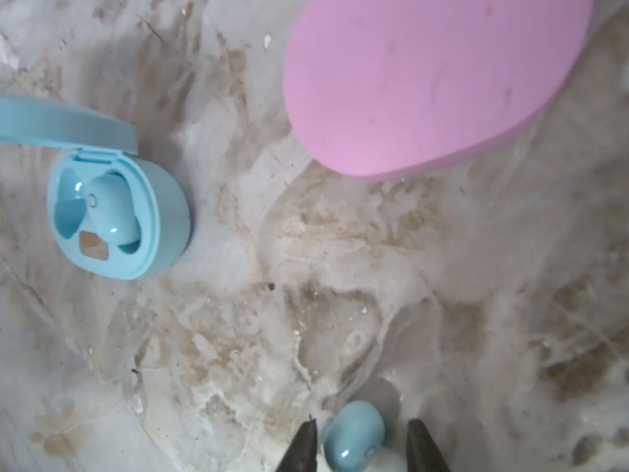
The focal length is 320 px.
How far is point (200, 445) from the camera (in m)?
0.132
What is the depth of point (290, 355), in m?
0.110
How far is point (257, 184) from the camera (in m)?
0.106
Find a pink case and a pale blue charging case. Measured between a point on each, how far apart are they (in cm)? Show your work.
Pink case: pixel (427, 66), depth ≈ 5.8 cm
Pale blue charging case: pixel (117, 205), depth ≈ 9.9 cm
Gap across the image ≈ 9.0 cm
Depth gap = 9.9 − 5.8 = 4.1 cm
Total distance = √(gap across the image² + depth gap²) = √(9.0² + 4.1²) = 9.9 cm
